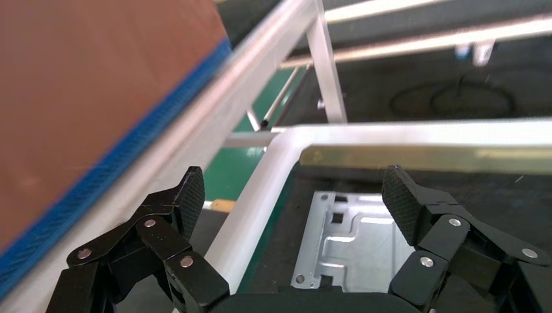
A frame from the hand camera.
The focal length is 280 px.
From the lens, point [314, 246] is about 32 centimeters away.
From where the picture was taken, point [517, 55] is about 107 centimeters away.
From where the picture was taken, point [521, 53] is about 107 centimeters away.
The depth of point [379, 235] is 30 centimeters.
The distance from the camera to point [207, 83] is 21 centimeters.
